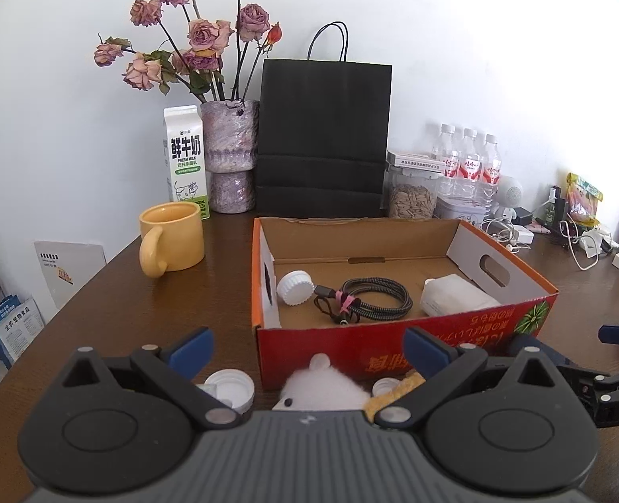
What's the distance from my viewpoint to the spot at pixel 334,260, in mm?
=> about 435 millimeters
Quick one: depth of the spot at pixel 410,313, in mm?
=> about 330 millimeters
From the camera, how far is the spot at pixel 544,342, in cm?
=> about 27.3 centimeters
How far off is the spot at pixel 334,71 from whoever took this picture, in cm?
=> about 49.5 centimeters
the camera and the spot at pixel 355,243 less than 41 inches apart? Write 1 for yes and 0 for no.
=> 1
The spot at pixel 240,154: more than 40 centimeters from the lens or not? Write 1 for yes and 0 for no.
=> 1
